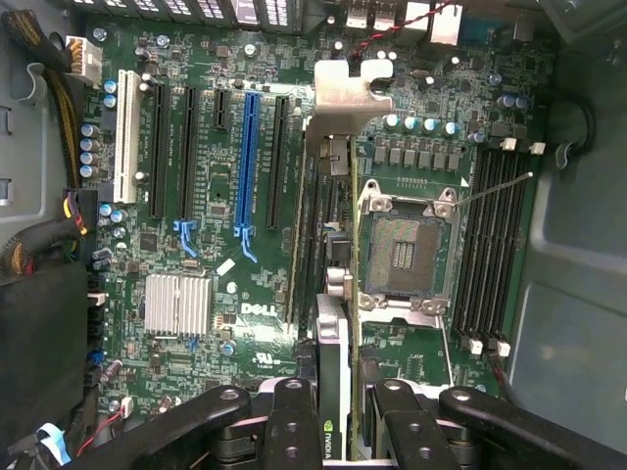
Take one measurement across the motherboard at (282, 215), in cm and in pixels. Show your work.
True span ≈ 30.4 cm
Edge pixels: (101, 215), (529, 215)
Span in the image = 529 - 101 = 428 px
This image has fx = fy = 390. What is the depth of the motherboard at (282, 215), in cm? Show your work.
Depth = focal length · true span / span in the image = 390 · 30.4 / 428 = 27.7 cm
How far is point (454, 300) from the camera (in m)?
0.28
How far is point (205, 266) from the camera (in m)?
0.28
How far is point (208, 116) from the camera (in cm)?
26.4
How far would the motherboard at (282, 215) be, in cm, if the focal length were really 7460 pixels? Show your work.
Depth = focal length · true span / span in the image = 7460 · 30.4 / 428 = 529.9 cm
